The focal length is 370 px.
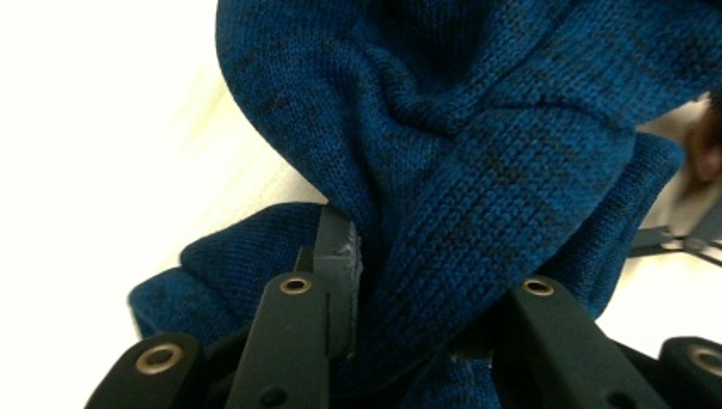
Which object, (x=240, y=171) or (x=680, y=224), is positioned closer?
(x=240, y=171)

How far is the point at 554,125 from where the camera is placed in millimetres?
70

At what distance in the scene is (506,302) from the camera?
7.1 cm

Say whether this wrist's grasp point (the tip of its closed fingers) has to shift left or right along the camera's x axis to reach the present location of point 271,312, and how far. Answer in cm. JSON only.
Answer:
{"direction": "left", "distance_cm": 2.5}

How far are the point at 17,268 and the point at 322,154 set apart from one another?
18.6cm

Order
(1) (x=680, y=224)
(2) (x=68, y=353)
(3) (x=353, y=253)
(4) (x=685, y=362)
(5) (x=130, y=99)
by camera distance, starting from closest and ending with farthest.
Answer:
(4) (x=685, y=362), (3) (x=353, y=253), (2) (x=68, y=353), (5) (x=130, y=99), (1) (x=680, y=224)

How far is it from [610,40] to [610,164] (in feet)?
0.081

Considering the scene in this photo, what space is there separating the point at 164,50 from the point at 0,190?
112mm

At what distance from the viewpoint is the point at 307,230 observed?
12.6cm

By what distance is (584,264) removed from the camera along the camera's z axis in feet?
0.305

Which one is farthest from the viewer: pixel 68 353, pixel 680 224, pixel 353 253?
pixel 680 224

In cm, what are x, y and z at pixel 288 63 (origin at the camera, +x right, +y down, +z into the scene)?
(-1.9, -3.7, 9.7)

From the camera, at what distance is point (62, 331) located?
0.176 m

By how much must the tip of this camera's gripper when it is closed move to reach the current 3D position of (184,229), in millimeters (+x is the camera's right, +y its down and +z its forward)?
(-103, 5, 81)

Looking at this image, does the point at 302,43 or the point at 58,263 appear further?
the point at 58,263

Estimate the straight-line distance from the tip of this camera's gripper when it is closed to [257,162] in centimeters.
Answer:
12.1

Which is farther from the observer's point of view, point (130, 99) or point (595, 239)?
point (130, 99)

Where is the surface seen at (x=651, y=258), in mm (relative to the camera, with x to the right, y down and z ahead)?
(178, 33, 225)

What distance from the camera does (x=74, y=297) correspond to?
0.180m

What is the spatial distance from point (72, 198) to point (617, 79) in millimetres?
235

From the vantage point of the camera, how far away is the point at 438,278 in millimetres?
72

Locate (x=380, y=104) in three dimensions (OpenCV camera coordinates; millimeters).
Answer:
(5, -25, 94)

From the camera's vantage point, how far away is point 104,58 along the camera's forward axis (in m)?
0.213

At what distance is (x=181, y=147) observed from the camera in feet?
0.674

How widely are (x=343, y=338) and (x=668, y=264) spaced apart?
9.48 inches

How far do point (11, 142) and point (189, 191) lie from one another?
9.6 cm

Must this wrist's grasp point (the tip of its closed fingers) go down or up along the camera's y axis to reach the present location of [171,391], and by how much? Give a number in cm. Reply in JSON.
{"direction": "down", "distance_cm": 1.8}
